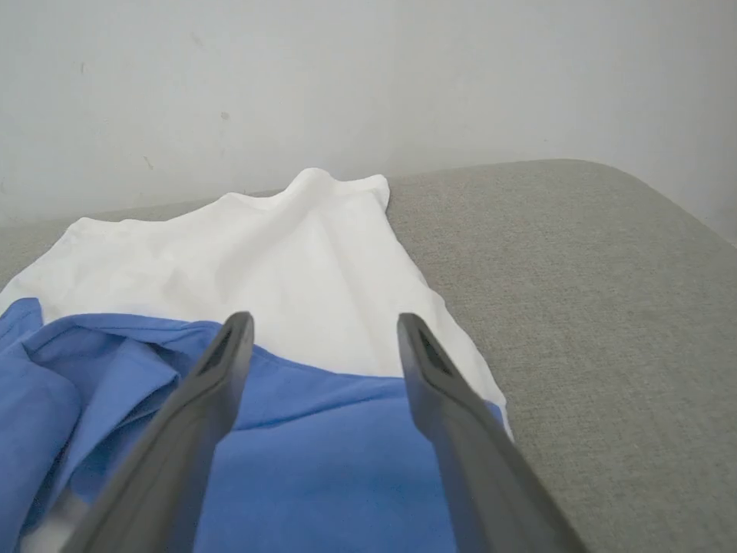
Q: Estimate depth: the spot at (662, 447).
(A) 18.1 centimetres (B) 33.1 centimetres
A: A
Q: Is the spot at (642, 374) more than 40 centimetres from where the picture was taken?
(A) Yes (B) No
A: B
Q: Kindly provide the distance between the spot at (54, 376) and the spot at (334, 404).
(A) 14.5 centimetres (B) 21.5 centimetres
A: A
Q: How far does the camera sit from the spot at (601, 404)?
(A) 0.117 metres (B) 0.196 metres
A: B
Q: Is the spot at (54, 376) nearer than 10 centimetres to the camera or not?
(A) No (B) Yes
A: A
